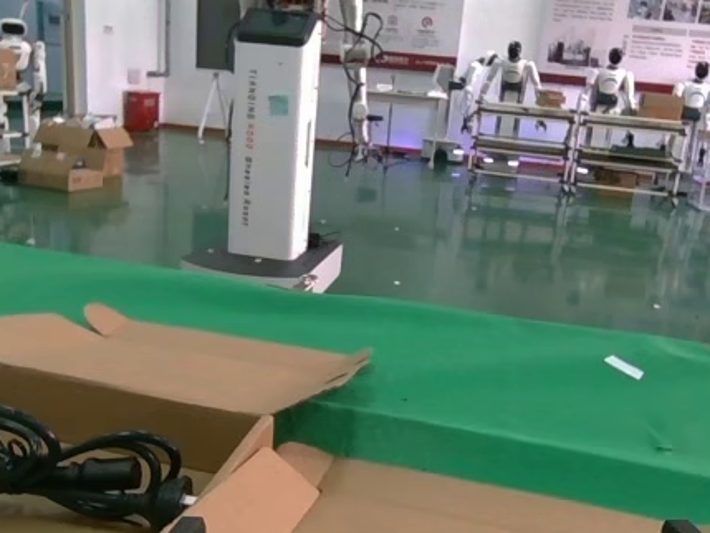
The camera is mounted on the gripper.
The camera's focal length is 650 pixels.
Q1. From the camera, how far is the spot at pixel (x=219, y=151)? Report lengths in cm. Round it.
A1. 638 cm

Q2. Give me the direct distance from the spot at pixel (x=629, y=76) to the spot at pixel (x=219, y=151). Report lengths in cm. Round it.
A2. 394 cm

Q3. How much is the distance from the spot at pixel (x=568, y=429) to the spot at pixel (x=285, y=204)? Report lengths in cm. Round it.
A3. 214 cm

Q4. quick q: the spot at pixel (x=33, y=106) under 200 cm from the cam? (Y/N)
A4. N

